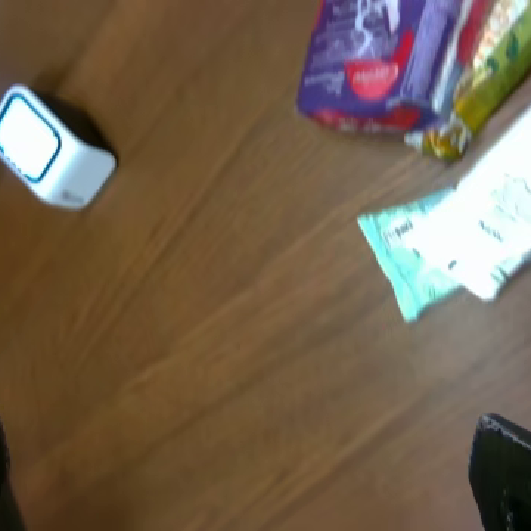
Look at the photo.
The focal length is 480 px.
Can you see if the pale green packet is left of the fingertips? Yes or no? No.
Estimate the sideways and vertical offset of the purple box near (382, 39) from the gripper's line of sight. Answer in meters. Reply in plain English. It needs 0.092 m right and 0.075 m up.
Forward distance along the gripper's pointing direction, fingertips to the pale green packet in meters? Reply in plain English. About 0.257 m.
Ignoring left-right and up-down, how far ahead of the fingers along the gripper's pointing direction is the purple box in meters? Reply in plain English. The purple box: 0.265 m.
